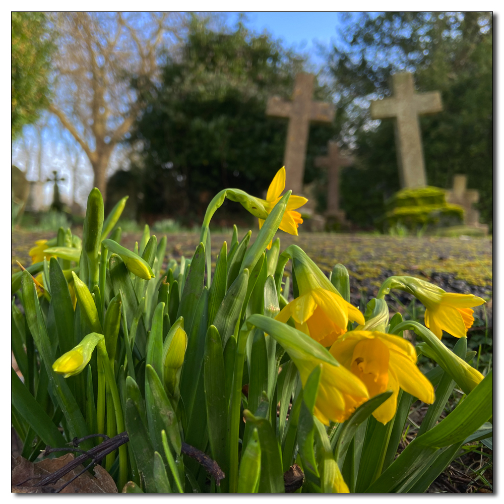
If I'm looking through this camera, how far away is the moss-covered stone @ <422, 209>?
Approx. 497.0cm.
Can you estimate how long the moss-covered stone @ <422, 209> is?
Approx. 70.9cm.
